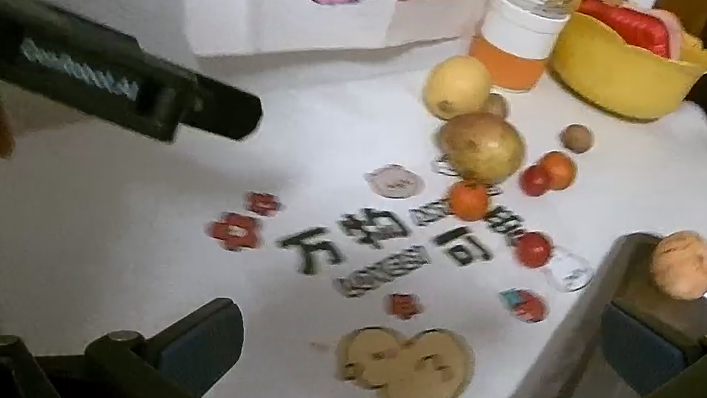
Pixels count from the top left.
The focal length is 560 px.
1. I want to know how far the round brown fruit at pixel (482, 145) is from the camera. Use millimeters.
392
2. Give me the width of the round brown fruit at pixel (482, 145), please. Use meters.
0.058
